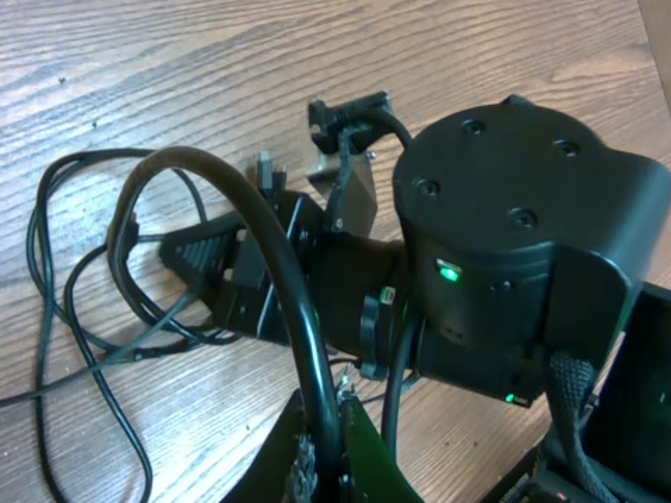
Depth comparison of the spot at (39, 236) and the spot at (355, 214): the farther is the spot at (39, 236).
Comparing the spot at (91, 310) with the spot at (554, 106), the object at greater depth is the spot at (554, 106).
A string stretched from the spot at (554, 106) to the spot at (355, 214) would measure 44.0 centimetres.
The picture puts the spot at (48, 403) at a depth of 28.2 centimetres.
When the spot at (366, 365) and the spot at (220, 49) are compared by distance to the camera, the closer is the spot at (366, 365).
